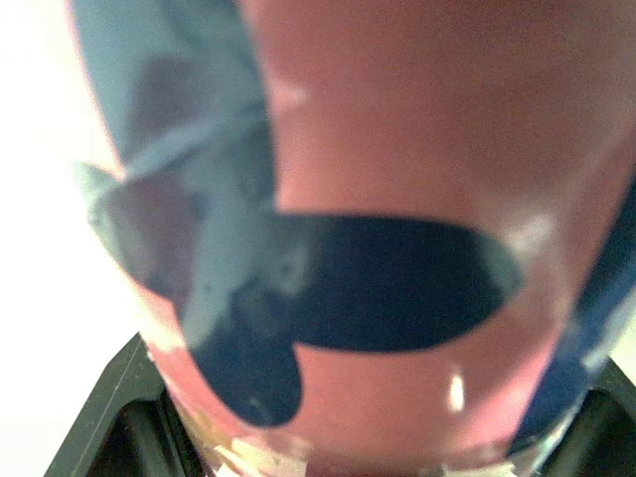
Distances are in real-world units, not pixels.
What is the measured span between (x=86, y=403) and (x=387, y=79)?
0.068 meters

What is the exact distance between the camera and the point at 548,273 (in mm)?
56

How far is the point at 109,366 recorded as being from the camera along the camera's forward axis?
0.216 ft

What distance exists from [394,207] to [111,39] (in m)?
0.061

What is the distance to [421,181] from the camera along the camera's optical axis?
0.168 ft

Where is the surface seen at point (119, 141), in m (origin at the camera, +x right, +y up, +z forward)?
(-0.035, 0.017, 0.069)

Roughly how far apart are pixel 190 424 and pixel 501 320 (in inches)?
1.96

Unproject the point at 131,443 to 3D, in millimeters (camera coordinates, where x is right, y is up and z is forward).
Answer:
(-30, -33, 61)

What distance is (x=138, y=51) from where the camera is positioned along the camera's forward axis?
0.222 feet

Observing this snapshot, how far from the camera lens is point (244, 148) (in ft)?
0.186

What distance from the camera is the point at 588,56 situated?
6.1cm

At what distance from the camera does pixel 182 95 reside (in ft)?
0.208

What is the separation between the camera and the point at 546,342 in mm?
54

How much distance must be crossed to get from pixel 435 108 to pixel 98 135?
2.42 inches

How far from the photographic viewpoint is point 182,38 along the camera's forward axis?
0.209 feet

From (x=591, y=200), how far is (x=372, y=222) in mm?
39

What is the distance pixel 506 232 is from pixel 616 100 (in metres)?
0.033

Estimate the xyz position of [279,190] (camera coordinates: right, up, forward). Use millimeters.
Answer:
(-5, 7, 54)
